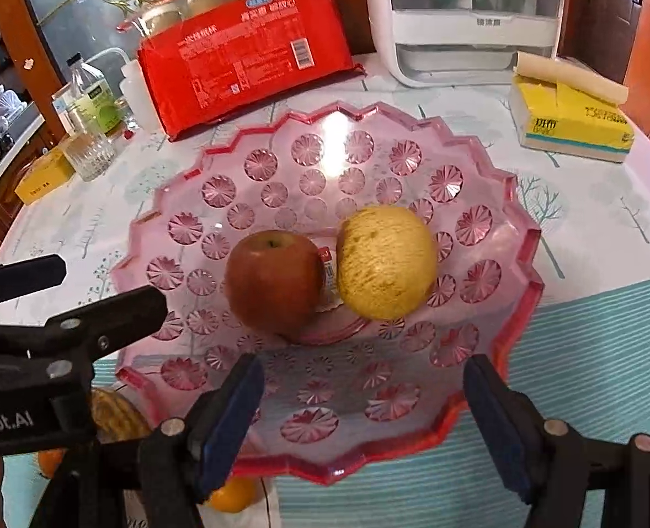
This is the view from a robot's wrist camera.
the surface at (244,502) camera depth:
0.15m.
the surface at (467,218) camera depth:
0.21m.
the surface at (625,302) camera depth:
0.18m.
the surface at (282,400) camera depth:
0.17m.
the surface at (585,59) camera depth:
1.88m.
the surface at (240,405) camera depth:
0.09m.
